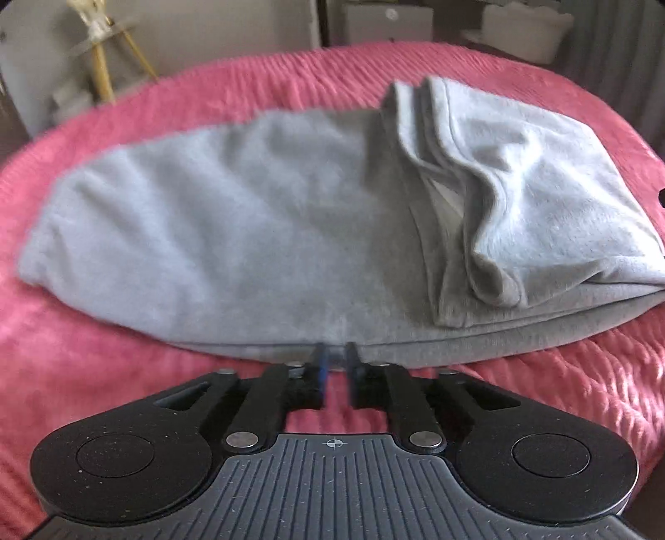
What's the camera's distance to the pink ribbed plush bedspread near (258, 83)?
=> About 37.6 cm
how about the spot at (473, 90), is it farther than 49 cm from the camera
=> No
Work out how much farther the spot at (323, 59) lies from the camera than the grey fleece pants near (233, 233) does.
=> About 22.7 cm
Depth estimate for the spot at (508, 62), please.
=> About 44.5 cm
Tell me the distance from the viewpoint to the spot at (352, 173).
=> About 22.6 cm
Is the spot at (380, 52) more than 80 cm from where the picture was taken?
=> No
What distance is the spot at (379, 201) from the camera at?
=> About 21.0 cm
